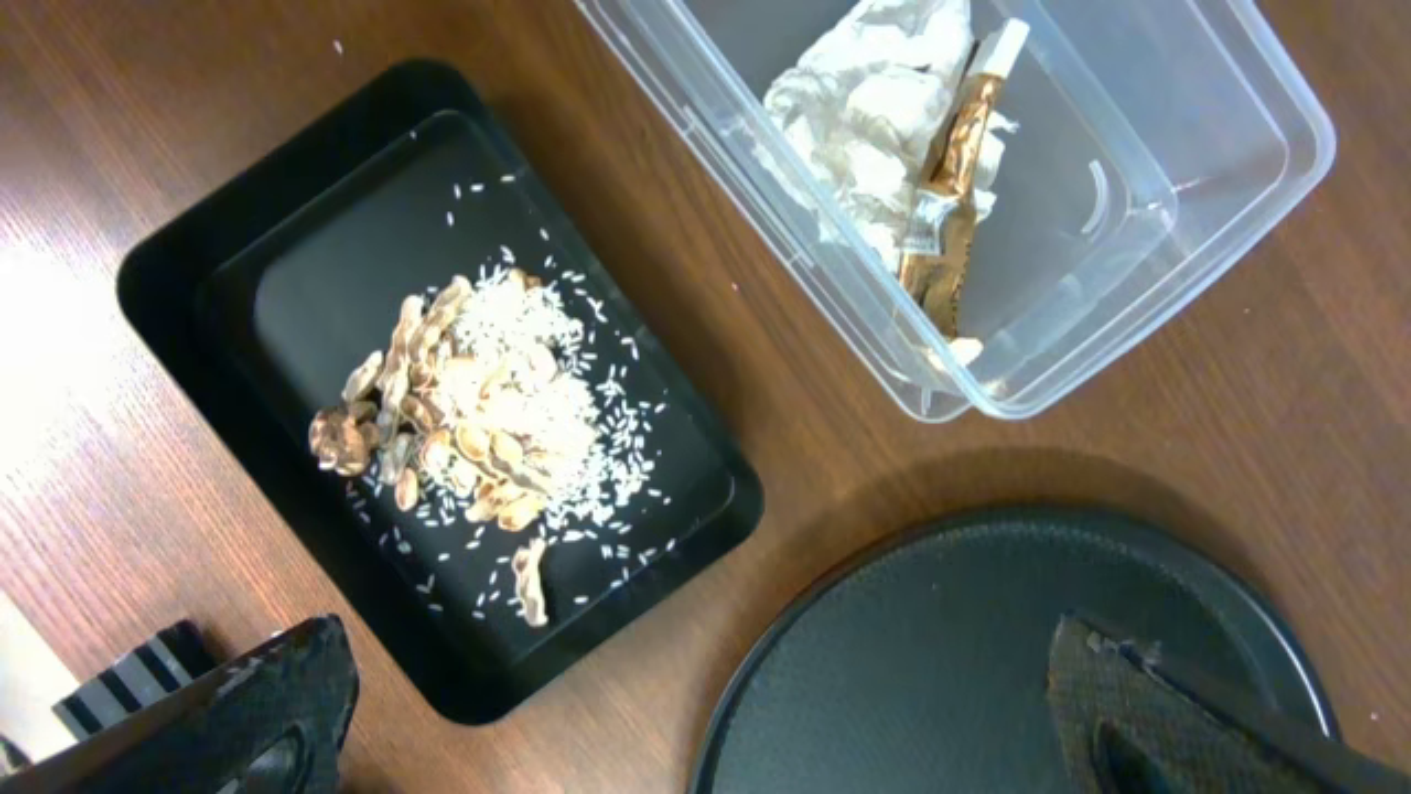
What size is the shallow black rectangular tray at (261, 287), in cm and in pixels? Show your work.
Real size ≈ 28.0 cm
Opposite edges: (266, 159), (616, 627)
Apparent size = sqrt((616 - 266)^2 + (627 - 159)^2) = 584 px
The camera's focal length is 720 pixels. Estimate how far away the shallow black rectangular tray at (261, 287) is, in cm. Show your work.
Depth = focal length * real size / apparent size = 720 * 28.0 / 584 = 34.5 cm
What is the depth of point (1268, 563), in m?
0.402
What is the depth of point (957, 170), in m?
0.325
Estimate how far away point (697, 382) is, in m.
0.378
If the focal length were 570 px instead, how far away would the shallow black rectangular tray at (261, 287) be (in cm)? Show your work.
Depth = focal length * real size / apparent size = 570 * 28.0 / 584 = 27.3 cm
